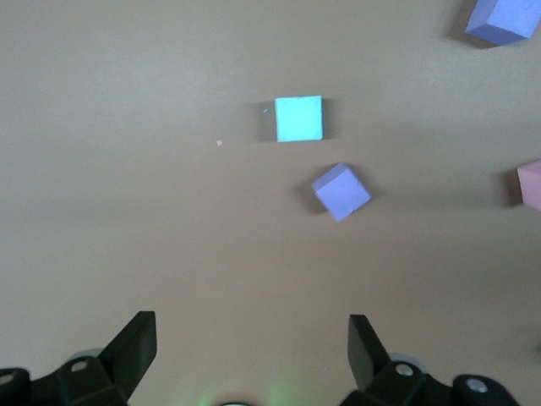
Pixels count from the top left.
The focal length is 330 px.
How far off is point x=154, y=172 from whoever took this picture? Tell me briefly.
The camera's distance to point x=154, y=172 comes out to 21.4 inches.
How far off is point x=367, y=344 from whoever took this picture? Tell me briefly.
The camera's distance to point x=367, y=344 comes out to 4.8 inches.
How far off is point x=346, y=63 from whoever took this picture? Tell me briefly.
The camera's distance to point x=346, y=63 comes out to 19.0 inches.
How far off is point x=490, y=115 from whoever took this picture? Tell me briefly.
The camera's distance to point x=490, y=115 comes out to 19.5 inches.
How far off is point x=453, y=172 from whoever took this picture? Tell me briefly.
The camera's distance to point x=453, y=172 comes out to 20.6 inches.
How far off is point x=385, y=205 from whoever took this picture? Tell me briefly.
The camera's distance to point x=385, y=205 comes out to 21.4 inches.
